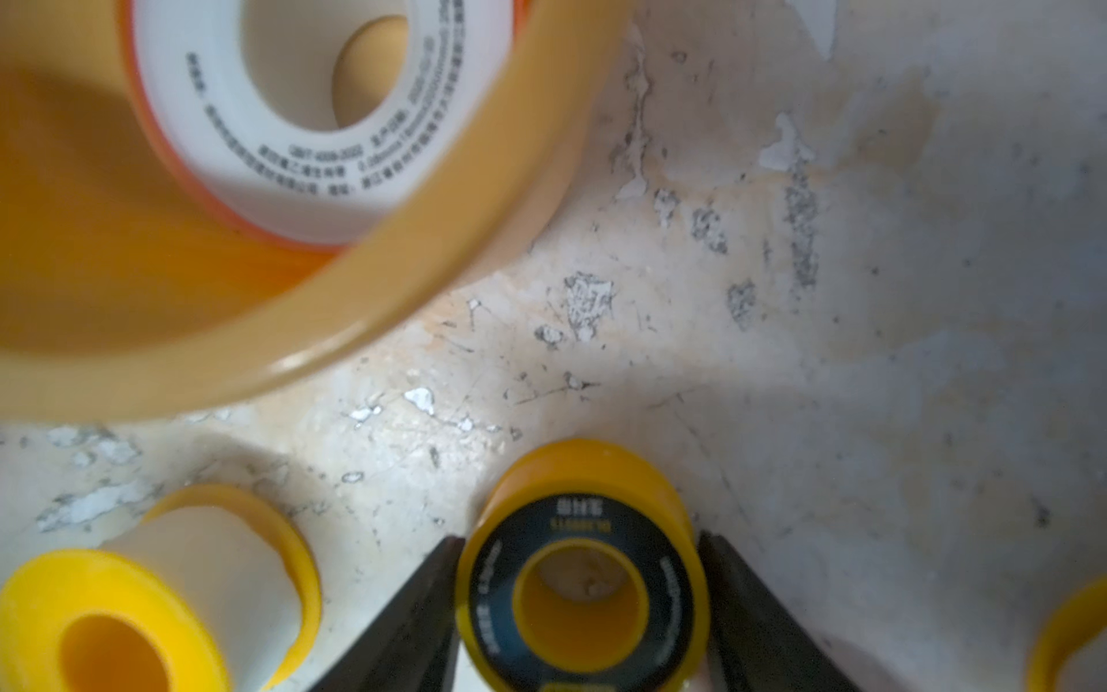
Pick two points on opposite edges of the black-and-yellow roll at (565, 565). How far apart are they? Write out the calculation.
Actual size: about 4.9 cm
Endpoints: (459, 565), (701, 565)
Apparent size = 701 - 459 = 242 px
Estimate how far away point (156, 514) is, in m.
0.103
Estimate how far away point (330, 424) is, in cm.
10.1
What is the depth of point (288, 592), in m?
0.099
